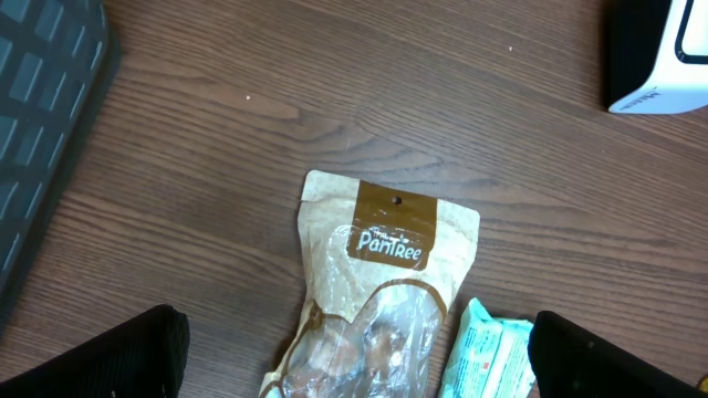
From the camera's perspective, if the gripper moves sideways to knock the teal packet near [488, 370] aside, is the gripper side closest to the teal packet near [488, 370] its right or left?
right
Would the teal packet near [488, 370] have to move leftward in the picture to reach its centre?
yes
